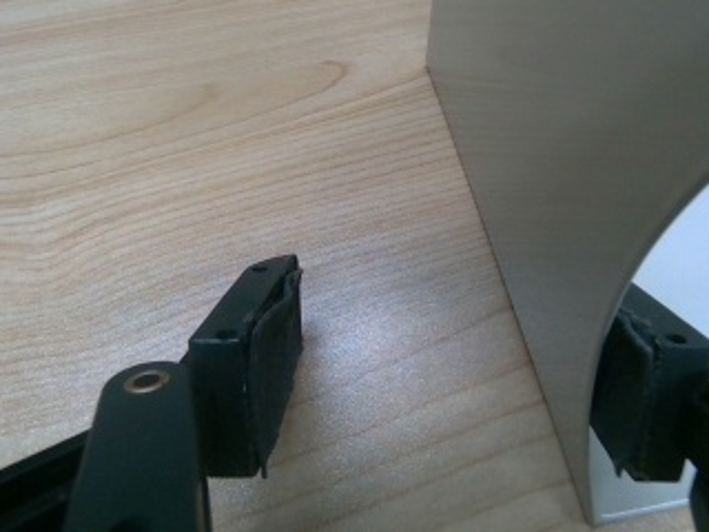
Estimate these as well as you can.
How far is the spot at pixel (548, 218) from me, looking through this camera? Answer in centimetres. Somewhere near 7.5 cm.
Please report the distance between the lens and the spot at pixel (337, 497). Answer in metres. I'd estimate 0.093 m.
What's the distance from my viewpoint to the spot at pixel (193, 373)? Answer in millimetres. The depth is 69 mm.
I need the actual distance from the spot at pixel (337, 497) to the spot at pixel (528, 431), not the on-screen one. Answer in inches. approx 1.6 in
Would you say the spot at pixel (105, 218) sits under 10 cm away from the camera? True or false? False
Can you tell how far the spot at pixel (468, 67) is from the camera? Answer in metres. Close to 0.105 m.
